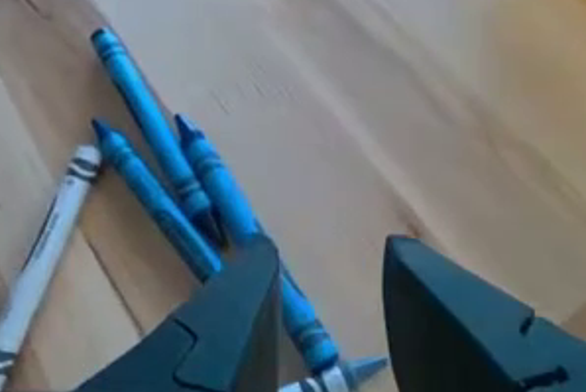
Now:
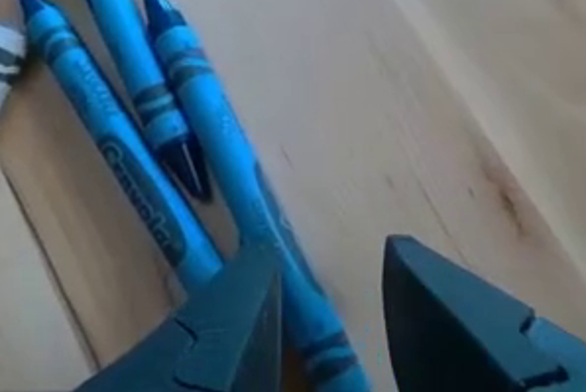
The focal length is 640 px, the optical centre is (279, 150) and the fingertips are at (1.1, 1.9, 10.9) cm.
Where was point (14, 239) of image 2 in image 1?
[99, 286]
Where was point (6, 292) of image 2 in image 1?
[94, 319]
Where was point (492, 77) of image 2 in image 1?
[401, 160]
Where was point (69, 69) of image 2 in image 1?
[131, 170]
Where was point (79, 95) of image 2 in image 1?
[138, 186]
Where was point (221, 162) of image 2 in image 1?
[233, 221]
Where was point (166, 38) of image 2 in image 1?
[193, 148]
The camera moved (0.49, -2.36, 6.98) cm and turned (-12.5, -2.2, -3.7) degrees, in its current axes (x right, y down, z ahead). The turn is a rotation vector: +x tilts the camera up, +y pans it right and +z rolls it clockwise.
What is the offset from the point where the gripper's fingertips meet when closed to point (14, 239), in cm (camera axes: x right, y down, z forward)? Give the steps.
In image 1: (99, 286)
Lens distortion: small
Without the rotation = (99, 286) rotated by (12.5, 2.2, 3.7) degrees = (125, 133)
Disparity in x = 125 - 14 = 111 px
Pixels from centre = 125 - 279 = -154 px
Depth = (focal length × move right - pixels from centre × move ahead) / disparity = (640 × 0.49 - (-154) × 6.98) / 111 = (313.6 - (-1074.92)) / 111 = 1388.52 / 111 = 12.5 cm
Right of the camera = (x - centre x) × depth / focal length = (14 - 279) × 12.5 / 640 = -5.2 cm
Down from the camera = (y - centre y) × depth / focal length = (239 - 150) × 12.5 / 640 = 1.7 cm
Offset = (right, down, depth) - fingertips = (-5.2, 1.7, 12.5) - (1.1, 1.9, 10.9) = (-6.3, -0.2, 1.6) cm
Between the fingers? no
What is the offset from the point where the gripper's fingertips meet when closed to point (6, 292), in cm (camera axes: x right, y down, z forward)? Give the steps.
In image 1: (94, 319)
Lens distortion: small
Without the rotation = (94, 319) rotated by (12.5, 2.2, 3.7) degrees = (120, 164)
Disparity in y = 164 - 292 = -128 px
Pixels from centre = 164 - 150 = 14 px
Depth = (focal length × move down - pixels from centre × move ahead) / disparity = (640 × (-2.36) - 14 × 6.98) / (-128) = (-1510.4 - 97.72) / (-128) = -1608.12 / (-128) = 12.6 cm
Right of the camera = (x - centre x) × depth / focal length = (6 - 279) × 12.6 / 640 = -5.4 cm
Down from the camera = (y - centre y) × depth / focal length = (292 - 150) × 12.6 / 640 = 2.8 cm
Offset = (right, down, depth) - fingertips = (-5.4, 2.8, 12.6) - (1.1, 1.9, 10.9) = (-6.5, 0.9, 1.7) cm
Between the fingers? no
